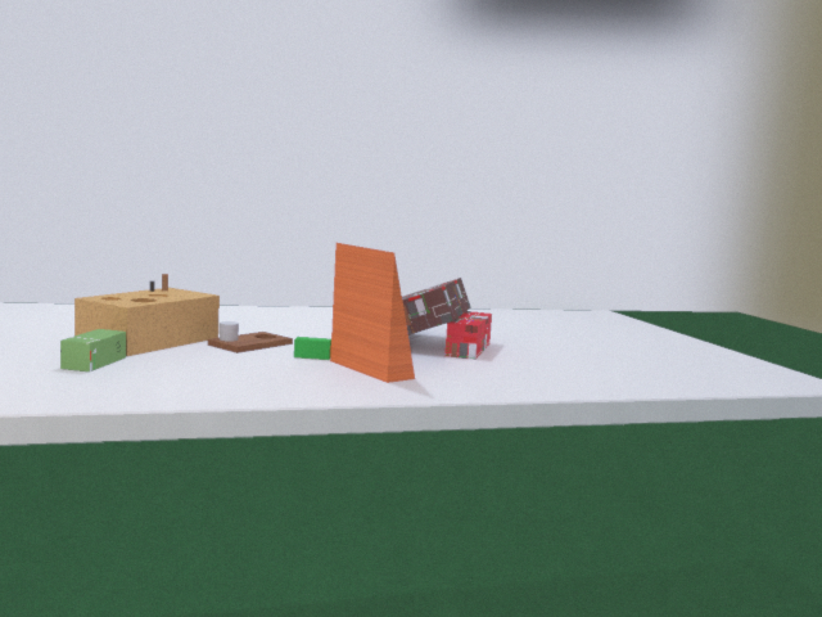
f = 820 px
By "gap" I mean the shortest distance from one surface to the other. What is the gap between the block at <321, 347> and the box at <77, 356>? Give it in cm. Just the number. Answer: 20.3
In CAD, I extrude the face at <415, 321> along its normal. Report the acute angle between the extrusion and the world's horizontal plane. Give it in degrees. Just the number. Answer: 0
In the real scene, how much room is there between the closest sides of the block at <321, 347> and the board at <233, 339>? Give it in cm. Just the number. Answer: 5.3
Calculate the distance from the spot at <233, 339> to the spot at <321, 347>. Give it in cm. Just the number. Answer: 13.0
